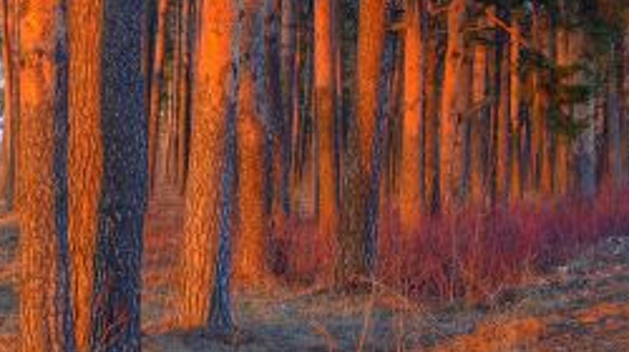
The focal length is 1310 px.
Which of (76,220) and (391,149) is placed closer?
(76,220)

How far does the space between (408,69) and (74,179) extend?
10.8 m

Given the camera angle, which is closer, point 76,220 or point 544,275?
point 76,220

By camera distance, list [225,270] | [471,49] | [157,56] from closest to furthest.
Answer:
[225,270]
[471,49]
[157,56]

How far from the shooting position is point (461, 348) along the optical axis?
12023 mm

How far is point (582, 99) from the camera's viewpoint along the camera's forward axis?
1033 inches

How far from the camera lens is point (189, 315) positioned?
41.5 feet

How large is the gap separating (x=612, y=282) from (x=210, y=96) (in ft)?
27.1

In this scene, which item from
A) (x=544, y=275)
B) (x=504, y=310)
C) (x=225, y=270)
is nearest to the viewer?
(x=225, y=270)

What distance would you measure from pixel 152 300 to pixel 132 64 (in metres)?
5.97

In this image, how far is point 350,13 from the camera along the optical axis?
130 feet

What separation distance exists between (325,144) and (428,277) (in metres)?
2.29

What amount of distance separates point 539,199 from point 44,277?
65.4 ft

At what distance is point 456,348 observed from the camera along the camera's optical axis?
12067mm

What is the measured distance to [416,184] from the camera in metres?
20.1

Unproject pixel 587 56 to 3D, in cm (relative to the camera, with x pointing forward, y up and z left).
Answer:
(2833, 251, -576)

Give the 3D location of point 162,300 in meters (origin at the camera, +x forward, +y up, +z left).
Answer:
(15.72, -1.50, 1.84)

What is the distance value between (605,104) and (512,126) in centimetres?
699

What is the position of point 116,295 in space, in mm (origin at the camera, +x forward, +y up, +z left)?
(10220, -938, 1552)

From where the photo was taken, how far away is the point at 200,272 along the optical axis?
41.5ft

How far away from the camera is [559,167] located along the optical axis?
40713mm

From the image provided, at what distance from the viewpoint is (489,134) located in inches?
1710

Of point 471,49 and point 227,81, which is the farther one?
point 471,49
